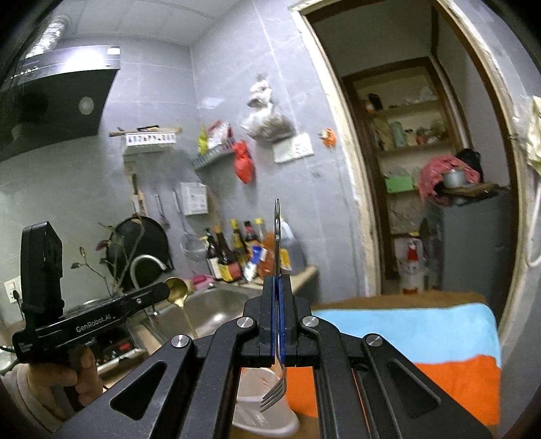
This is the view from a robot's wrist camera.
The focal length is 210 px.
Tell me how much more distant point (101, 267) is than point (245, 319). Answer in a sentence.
Subtracting the depth of point (245, 319) from that of point (101, 267) gives 0.548 m.
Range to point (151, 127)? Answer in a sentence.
From the lens, point (151, 127) is about 0.835 m away.
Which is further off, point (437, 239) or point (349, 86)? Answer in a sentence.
Of the pair point (437, 239) and point (349, 86), the one farther out is point (349, 86).
